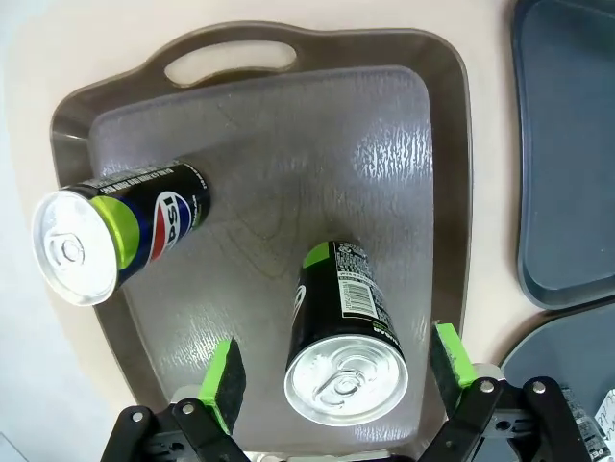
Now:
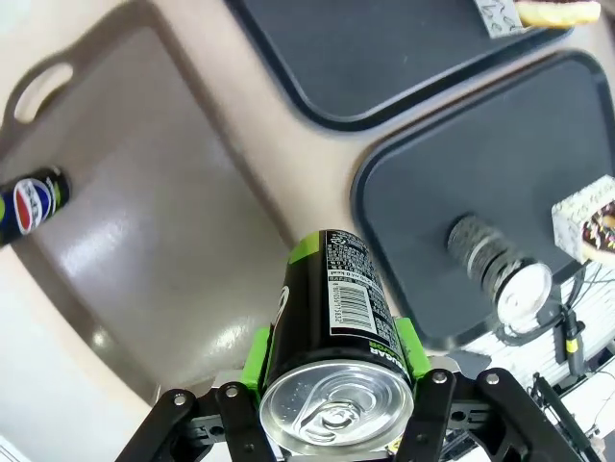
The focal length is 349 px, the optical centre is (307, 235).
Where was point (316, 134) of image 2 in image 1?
[512, 288]
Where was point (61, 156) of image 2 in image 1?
[212, 162]
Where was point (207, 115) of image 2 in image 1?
[435, 223]
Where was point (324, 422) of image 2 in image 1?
moved
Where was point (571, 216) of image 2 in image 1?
out of view
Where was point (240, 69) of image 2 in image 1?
[490, 192]
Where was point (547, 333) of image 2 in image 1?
out of view
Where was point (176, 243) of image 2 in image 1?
hidden
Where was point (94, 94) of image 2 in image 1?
[308, 113]
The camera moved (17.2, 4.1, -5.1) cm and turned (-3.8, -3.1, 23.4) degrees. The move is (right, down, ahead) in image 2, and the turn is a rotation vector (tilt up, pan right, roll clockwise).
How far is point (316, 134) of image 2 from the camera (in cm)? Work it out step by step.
Same point in image 1: (512, 288)
Lens distortion: too large to triangulate
Depth ≈ 29.0 cm
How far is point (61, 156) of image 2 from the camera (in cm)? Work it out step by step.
Same point in image 1: (212, 162)
Lens distortion: too large to triangulate
Depth ≈ 27.8 cm
